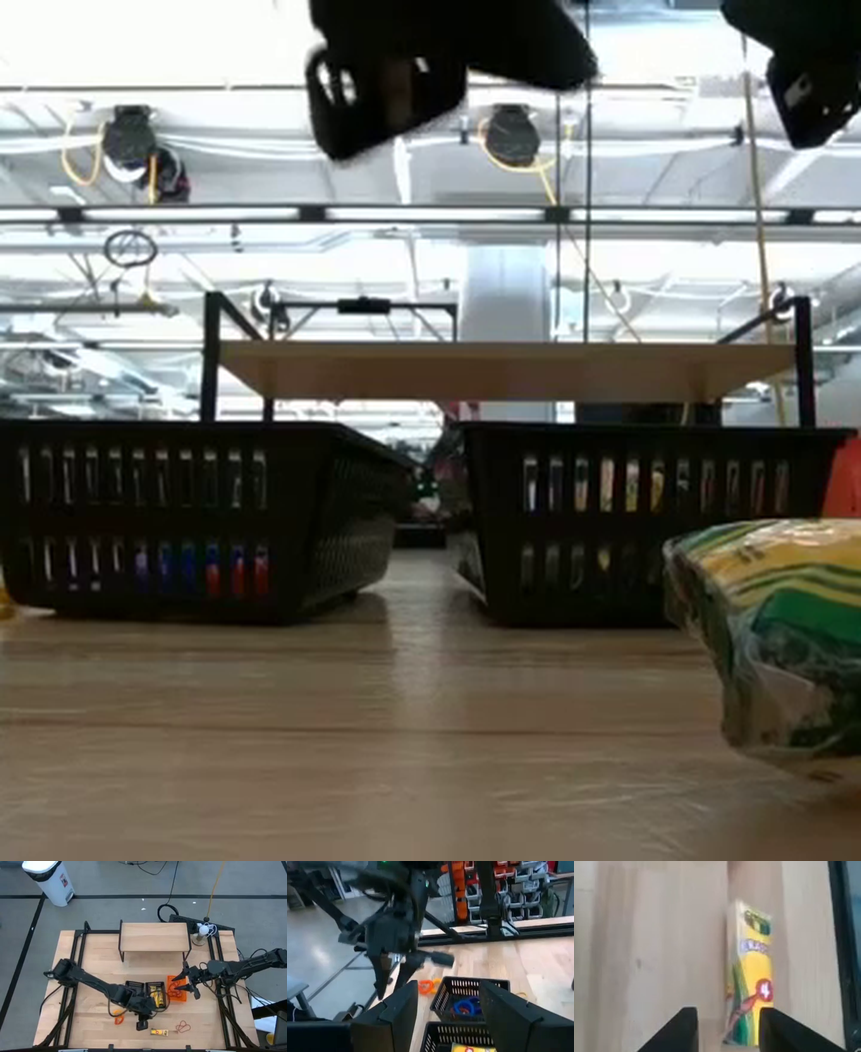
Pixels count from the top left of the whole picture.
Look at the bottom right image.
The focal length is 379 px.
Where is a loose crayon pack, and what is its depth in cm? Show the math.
Pixel: (746, 975)
Edge pixels: (747, 1045), (752, 907)
Apparent size = sqrt((752 - 747)**2 + (1045 - 907)**2) = 138 px
Real size ~ 9.0 cm
Distance from the camera = focal length * real size / apparent size = 379 * 9.0 / 138 = 24.7 cm
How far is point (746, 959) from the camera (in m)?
0.237
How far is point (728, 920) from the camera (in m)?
0.258
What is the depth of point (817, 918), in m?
0.297
